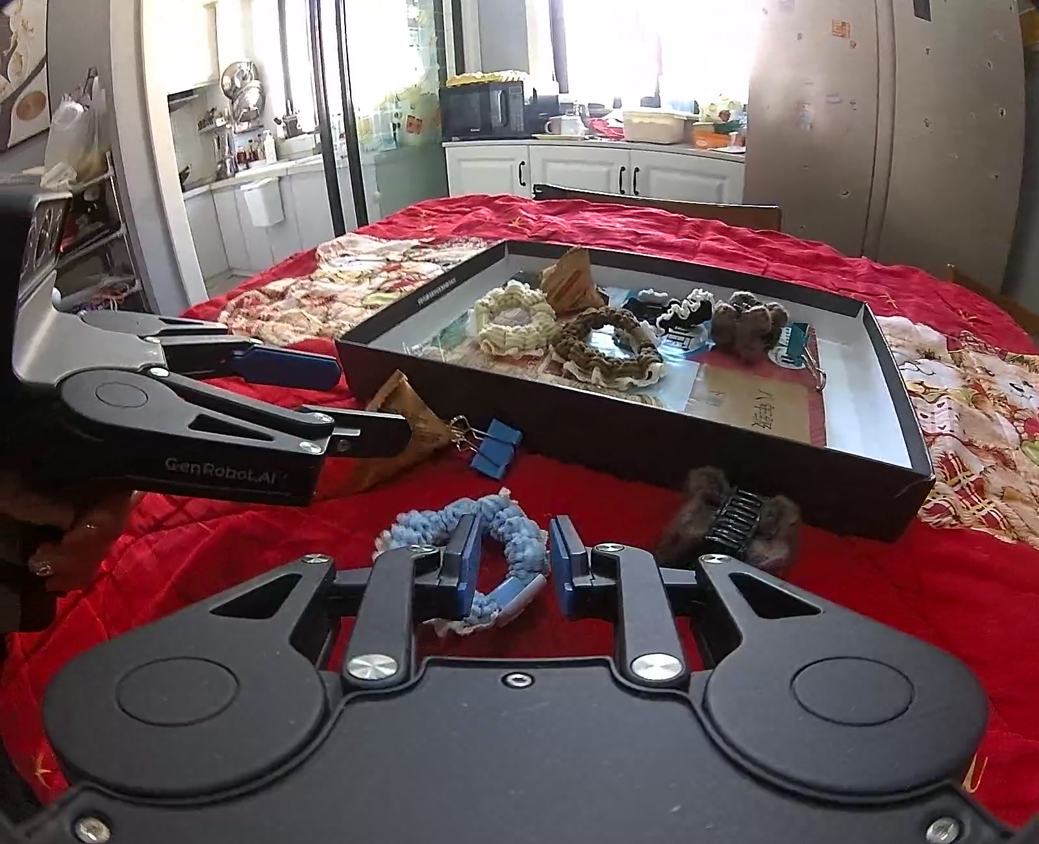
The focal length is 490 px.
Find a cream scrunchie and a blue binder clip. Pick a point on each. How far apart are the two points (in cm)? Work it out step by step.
Cream scrunchie: pixel (503, 341), depth ≈ 30.4 cm
Blue binder clip: pixel (499, 443), depth ≈ 23.5 cm
Gap in the image plane ≈ 6.0 cm
Depth gap = 30.4 - 23.5 = 6.9 cm
Total distance = sqrt(gap in the image plane^2 + depth gap^2) = sqrt(6.0^2 + 6.9^2) = 9.1 cm
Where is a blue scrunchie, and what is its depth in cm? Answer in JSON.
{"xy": [427, 522], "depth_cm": 15.5}
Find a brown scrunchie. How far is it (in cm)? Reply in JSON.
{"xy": [571, 347], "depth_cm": 29.2}
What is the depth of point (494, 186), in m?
2.044
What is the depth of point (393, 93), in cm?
188.2
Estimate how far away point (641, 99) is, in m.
1.868
